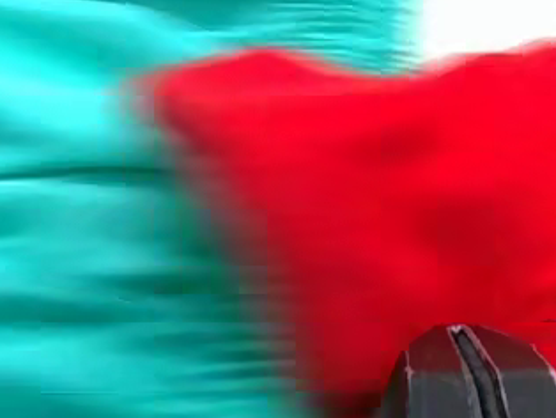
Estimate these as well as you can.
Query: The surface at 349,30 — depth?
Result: about 13.2 centimetres
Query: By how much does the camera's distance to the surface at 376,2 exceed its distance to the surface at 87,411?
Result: about 4.5 centimetres
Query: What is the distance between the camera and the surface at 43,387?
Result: about 9.3 centimetres
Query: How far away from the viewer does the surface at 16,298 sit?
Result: about 9.9 centimetres
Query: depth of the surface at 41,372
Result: about 9.4 centimetres
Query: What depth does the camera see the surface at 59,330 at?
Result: about 9.7 centimetres
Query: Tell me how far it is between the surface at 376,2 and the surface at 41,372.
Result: about 8.9 centimetres
